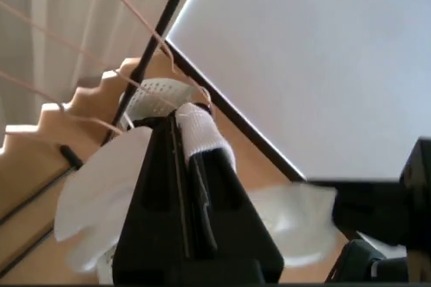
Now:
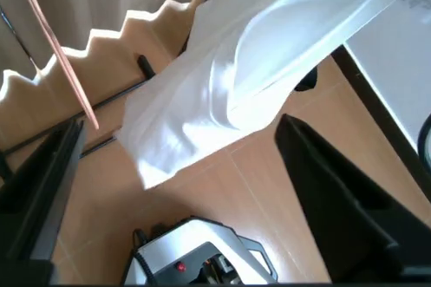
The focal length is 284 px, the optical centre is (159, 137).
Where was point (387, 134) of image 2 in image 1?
[284, 168]
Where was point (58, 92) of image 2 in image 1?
out of view
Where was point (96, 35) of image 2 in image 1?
[12, 131]
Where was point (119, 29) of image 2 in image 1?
[36, 123]
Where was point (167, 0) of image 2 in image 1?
[78, 88]
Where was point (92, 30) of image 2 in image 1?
[7, 127]
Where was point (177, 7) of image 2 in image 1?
[88, 92]
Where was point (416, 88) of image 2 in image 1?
[291, 130]
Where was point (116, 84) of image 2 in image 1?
[42, 176]
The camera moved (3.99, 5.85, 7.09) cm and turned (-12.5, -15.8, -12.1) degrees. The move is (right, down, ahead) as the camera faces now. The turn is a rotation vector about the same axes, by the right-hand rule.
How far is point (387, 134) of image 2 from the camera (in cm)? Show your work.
In image 1: (284, 168)
Lens distortion: small
Corrected for the turn = (284, 168) rotated by (12.5, 15.8, 12.1) degrees = (386, 145)
Shift in y = 145 - 134 = 11 px
Pixels from centre = 145 - 137 = 8 px
Depth = (focal length × move down - pixels from centre × move ahead) / shift = (284 × 5.85 - 8 × 7.09) / 11 = (1661.4 - 56.72) / 11 = 1604.68 / 11 = 145.9 cm
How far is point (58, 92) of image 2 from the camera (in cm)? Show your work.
In image 1: out of view, so can't triangulate
Depth ≈ 128.0 cm
